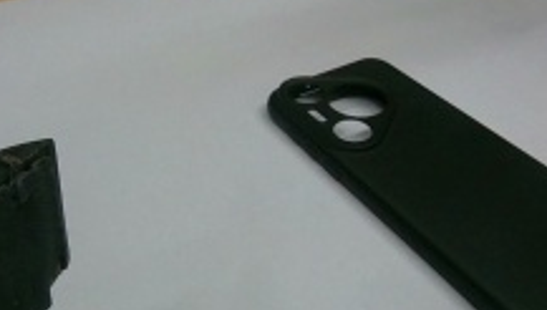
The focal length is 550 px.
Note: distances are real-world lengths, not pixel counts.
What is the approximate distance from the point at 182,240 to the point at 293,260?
0.143 feet

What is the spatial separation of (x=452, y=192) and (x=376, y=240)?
0.125ft

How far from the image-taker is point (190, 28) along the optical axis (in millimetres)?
346

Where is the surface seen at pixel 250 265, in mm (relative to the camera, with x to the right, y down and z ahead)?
(-8, 41, 204)

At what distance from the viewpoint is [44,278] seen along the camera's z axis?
0.272ft

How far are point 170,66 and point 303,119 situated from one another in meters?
0.097

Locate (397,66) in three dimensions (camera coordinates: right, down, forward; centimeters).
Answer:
(7.1, -5.1, 31.4)

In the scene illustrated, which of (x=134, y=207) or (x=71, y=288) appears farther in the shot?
(x=134, y=207)

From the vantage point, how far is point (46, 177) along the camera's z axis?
0.273 feet

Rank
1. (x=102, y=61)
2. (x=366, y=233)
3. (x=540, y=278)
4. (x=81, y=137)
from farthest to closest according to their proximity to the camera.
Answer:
(x=102, y=61) > (x=81, y=137) > (x=366, y=233) > (x=540, y=278)

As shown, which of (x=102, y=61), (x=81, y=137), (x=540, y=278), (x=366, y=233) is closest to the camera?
(x=540, y=278)

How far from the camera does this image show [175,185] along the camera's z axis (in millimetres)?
237

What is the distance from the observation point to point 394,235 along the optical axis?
0.217 meters

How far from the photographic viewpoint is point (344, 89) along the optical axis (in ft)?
0.914

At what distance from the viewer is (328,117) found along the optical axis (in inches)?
10.14

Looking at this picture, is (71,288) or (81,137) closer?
(71,288)

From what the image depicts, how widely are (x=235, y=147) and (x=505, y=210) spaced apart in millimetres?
120

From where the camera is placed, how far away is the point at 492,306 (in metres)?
0.185

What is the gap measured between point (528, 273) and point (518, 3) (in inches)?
10.00

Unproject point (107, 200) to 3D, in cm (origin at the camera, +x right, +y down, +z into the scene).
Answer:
(-6.9, 1.9, 22.9)

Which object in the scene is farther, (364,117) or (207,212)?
(364,117)

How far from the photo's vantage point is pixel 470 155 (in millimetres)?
240

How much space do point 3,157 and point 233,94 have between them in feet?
0.696
